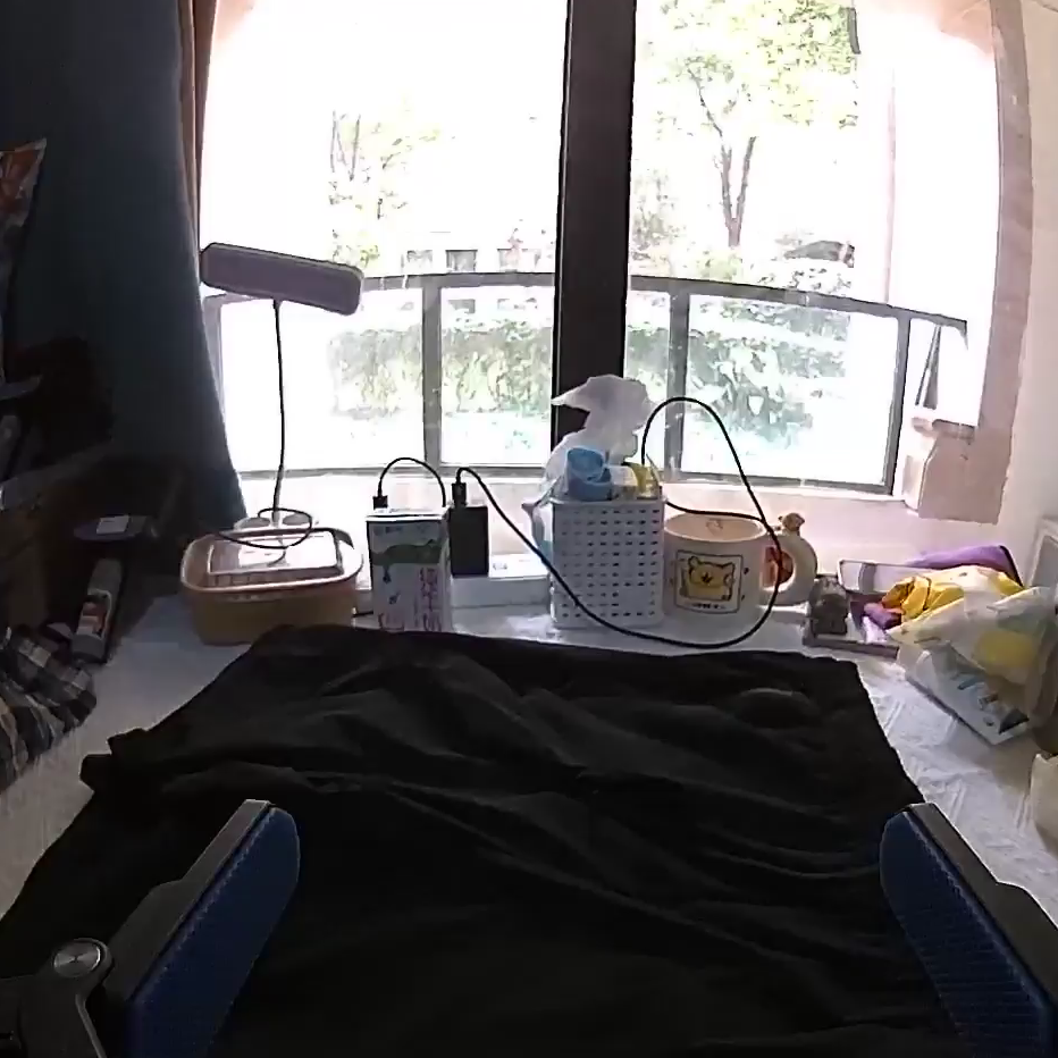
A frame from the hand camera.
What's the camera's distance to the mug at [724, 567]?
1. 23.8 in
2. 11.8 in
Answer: 1.
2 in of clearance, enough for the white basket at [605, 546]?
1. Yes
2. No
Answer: 2.
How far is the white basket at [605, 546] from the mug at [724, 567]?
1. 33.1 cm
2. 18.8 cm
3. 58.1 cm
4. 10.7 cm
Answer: 4.
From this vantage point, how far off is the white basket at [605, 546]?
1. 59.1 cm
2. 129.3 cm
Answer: 1.
